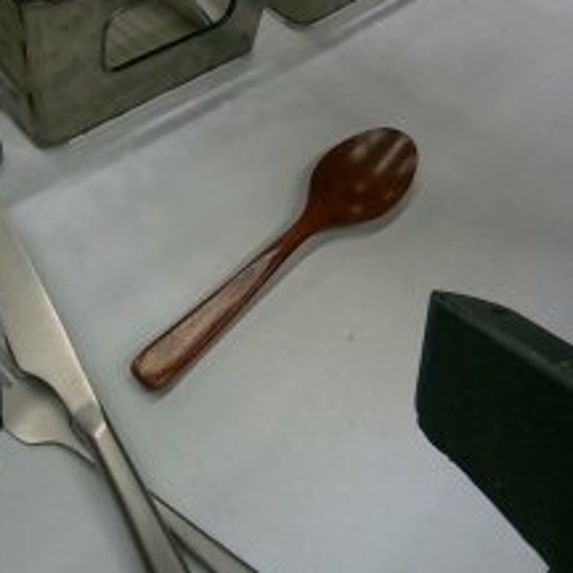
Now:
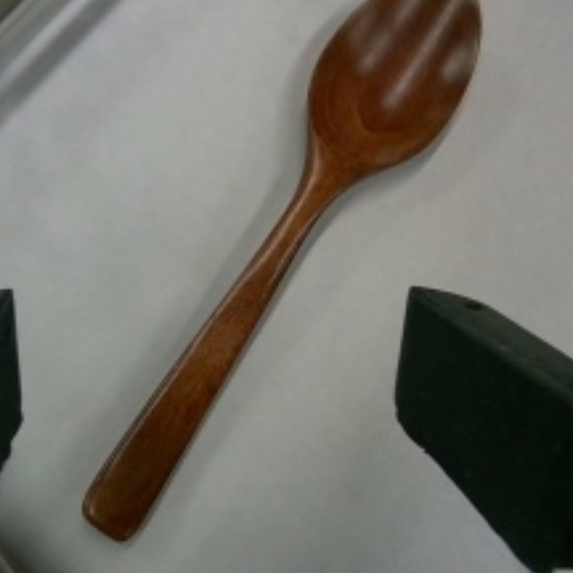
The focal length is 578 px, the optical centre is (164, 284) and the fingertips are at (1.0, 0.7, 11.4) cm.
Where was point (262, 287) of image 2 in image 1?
[266, 271]
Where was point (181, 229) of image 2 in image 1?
[221, 233]
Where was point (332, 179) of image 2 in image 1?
[320, 218]
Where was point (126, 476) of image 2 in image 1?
[165, 349]
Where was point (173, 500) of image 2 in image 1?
[191, 380]
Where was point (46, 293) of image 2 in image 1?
[131, 248]
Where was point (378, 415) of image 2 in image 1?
[336, 361]
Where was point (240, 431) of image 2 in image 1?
[242, 350]
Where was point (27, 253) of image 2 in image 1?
[123, 225]
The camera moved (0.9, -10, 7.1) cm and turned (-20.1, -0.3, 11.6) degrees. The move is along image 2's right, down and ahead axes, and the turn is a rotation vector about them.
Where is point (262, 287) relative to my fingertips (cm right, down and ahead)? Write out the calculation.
Match in image 1: (266, 271)
Lens distortion: small
Corrected for the turn = (266, 271) rotated by (20.1, 0.3, -11.6) degrees = (251, 36)
Parallax in y = 36 - 287 = -251 px
Pixels from centre = 36 - 284 = -248 px
Depth = (focal length * move down - pixels from centre * move ahead) / parallax = (578 * (-10) - (-248) * 7.1) / (-251) = (-5780 - (-1760.8)) / (-251) = -4019.2 / (-251) = 16.0 cm
Right of the camera = (x - centre x) * depth / focal length = (262 - 164) * 16.0 / 578 = 2.7 cm
Down from the camera = (y - centre y) * depth / focal length = (287 - 284) * 16.0 / 578 = 0.1 cm
From the fingertips = (right, down, depth) - fingertips = (2.7, 0.1, 16.0) - (1.0, 0.7, 11.4) = (1.7, -0.6, 4.6) cm
Between the fingers? no
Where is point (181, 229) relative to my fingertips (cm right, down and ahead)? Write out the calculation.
Match in image 1: (221, 233)
Lens distortion: small
Corrected for the turn = (221, 233) rotated by (20.1, 0.3, -11.6) degrees = (195, 2)
Parallax in y = 2 - 229 = -227 px
Pixels from centre = 2 - 284 = -282 px
Depth = (focal length * move down - pixels from centre * move ahead) / parallax = (578 * (-10) - (-282) * 7.1) / (-227) = (-5780 - (-2002.2)) / (-227) = -3777.8 / (-227) = 16.6 cm
Right of the camera = (x - centre x) * depth / focal length = (181 - 164) * 16.6 / 578 = 0.5 cm
Down from the camera = (y - centre y) * depth / focal length = (229 - 284) * 16.6 / 578 = -1.6 cm
From the fingertips = (right, down, depth) - fingertips = (0.5, -1.6, 16.6) - (1.0, 0.7, 11.4) = (-0.5, -2.3, 5.2) cm
Between the fingers? no
